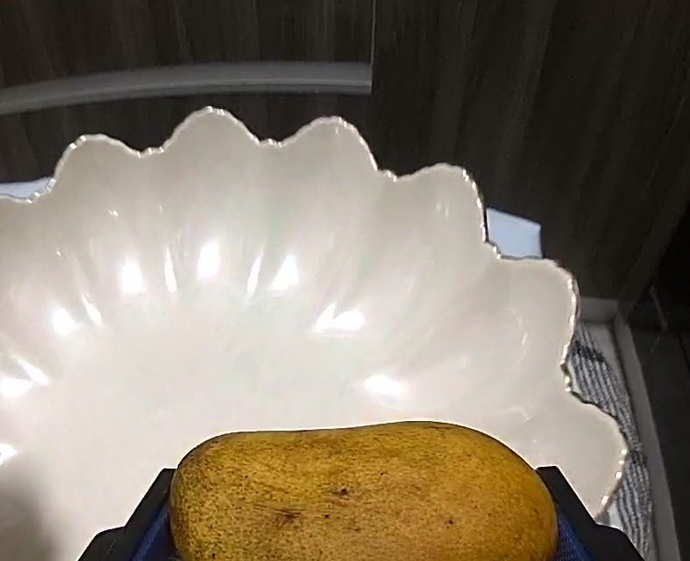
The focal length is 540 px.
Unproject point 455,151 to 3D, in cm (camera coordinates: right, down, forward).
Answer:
(12.8, -15.3, 61.5)

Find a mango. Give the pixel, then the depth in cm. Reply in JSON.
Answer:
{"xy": [364, 536], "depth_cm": 8.2}

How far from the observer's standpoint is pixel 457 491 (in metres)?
0.09

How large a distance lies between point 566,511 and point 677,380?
63.2cm

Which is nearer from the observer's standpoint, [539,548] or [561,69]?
[539,548]

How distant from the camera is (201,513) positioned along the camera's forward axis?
9.1cm

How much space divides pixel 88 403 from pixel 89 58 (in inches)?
19.09

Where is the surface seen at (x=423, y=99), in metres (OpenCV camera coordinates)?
(0.085, -0.200, 0.569)

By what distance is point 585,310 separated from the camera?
2.602 feet

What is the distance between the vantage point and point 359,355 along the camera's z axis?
0.22 m

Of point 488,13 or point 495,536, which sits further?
point 488,13

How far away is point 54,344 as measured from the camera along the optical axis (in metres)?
0.23

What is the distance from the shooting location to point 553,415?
0.16 m

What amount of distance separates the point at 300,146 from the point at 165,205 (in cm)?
7.1

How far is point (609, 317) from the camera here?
2.611 ft

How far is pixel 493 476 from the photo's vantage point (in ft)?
0.29

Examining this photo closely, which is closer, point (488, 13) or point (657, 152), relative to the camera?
point (488, 13)

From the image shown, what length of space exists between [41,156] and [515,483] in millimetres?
734
